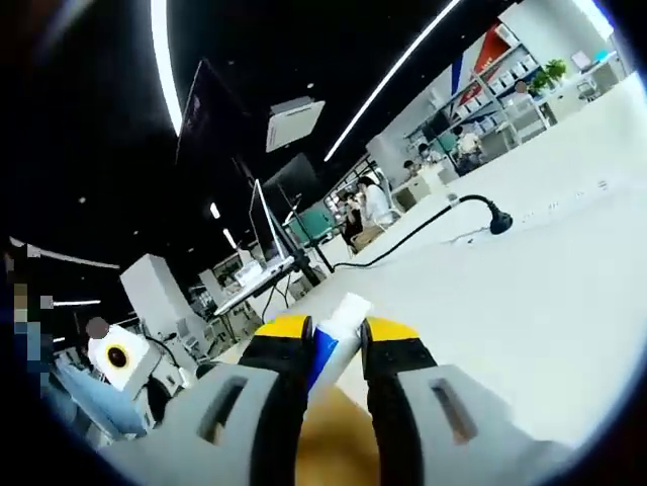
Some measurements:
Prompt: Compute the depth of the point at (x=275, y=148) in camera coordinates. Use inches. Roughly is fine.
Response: 146 in

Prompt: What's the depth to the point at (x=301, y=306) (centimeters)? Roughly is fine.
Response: 53 cm

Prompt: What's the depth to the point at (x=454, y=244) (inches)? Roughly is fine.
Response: 12 in

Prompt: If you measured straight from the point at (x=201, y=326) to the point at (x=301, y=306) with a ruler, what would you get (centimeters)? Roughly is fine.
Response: 450 cm

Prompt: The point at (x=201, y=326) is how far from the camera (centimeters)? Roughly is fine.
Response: 356 cm

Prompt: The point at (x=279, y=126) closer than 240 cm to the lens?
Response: no

